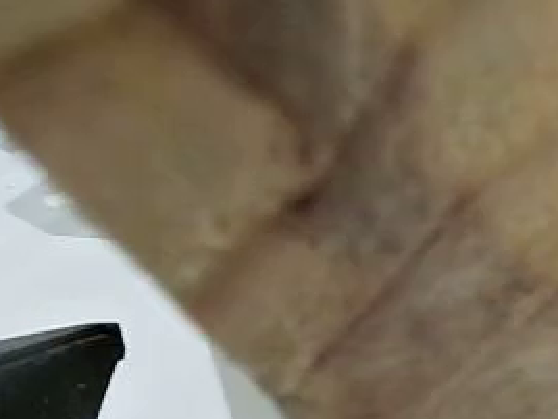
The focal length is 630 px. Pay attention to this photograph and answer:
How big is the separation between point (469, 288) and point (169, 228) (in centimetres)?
2.9

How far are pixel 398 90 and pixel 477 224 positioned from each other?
0.57 inches

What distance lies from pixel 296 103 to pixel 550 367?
0.129ft

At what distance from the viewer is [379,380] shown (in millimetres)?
61

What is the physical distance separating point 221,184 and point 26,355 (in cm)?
4.4

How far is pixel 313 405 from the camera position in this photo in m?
0.062

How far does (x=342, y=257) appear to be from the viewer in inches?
2.31

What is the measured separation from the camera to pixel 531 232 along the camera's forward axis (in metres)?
0.058

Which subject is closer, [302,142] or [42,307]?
[302,142]

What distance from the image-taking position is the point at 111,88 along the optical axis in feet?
0.178

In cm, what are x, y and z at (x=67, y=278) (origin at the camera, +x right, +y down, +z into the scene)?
(-7.6, 2.7, 25.4)

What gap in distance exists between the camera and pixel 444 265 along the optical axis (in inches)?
2.38

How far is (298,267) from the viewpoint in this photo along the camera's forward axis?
0.059m

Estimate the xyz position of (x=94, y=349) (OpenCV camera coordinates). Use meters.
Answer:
(-0.027, 0.021, 0.099)

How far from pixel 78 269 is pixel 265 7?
0.219 metres

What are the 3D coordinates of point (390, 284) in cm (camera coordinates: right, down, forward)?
(1.1, 0.7, 6.1)

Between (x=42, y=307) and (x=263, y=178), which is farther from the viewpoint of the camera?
(x=42, y=307)

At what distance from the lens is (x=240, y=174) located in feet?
0.191

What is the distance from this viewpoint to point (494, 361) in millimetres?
63

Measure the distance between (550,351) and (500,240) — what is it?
0.051 ft

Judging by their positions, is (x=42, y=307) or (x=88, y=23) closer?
(x=88, y=23)
